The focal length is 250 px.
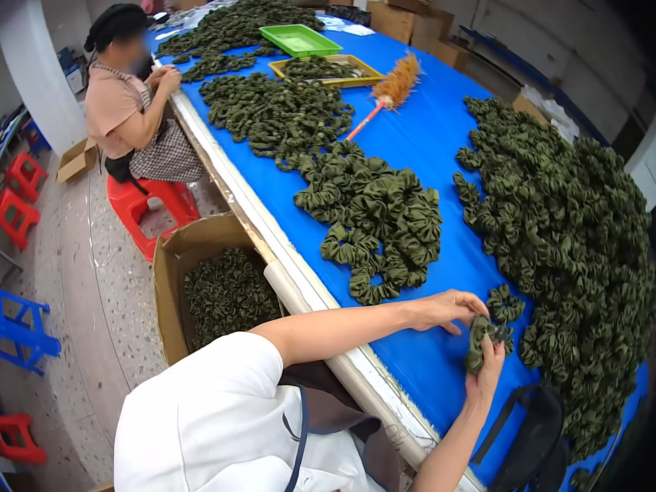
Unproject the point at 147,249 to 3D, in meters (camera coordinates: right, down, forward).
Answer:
(-0.979, 0.026, 1.118)

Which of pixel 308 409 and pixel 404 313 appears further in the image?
pixel 404 313

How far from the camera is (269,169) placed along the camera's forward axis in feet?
1.870

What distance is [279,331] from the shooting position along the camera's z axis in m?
0.347

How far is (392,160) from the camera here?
626mm

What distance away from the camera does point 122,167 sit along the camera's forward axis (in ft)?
2.541

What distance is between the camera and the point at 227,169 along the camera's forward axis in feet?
1.817

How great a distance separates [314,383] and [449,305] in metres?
0.320

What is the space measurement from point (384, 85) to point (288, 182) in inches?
21.36

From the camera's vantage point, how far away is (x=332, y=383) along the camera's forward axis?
520 millimetres

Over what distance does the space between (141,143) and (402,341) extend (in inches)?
39.12

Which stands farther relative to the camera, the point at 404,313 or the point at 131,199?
the point at 131,199

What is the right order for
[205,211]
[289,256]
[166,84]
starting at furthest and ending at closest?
1. [205,211]
2. [166,84]
3. [289,256]

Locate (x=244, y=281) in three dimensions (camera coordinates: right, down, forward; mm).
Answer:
(-331, 144, 963)

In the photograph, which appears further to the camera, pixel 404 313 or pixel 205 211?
pixel 205 211

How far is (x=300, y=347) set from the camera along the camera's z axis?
0.348 metres

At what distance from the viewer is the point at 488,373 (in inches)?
12.63

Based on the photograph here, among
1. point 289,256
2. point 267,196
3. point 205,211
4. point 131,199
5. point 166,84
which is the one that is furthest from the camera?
point 205,211

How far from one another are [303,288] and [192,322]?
67.7cm

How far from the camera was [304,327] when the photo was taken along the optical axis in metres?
0.349

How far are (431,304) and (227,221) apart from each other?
0.740 meters

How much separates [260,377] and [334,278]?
260 millimetres

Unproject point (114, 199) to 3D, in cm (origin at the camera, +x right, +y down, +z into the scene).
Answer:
(-92.1, -19.9, 78.7)
